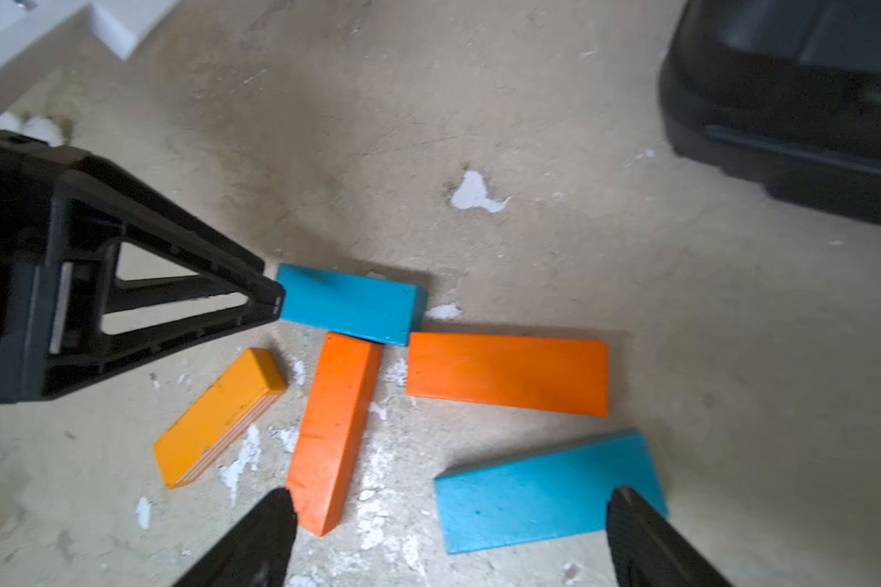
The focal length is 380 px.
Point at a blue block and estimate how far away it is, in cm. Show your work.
Location: (543, 496)
Edges: (440, 518), (655, 473)
Size in pixels = √((655 - 440)² + (518 - 473)²) = 220 px
Physical size ≈ 9.0 cm
Distance = focal length · physical size / size in pixels = 380 · 9.0 / 220 = 15.5 cm
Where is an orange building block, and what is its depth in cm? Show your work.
Location: (250, 384)
Edges: (162, 474), (274, 362)
Size in pixels = √((274 - 162)² + (474 - 362)²) = 158 px
Physical size ≈ 9.0 cm
Distance = focal length · physical size / size in pixels = 380 · 9.0 / 158 = 21.6 cm
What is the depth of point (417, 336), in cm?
18.4
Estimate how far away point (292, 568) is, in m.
0.200
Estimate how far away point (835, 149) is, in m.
0.117
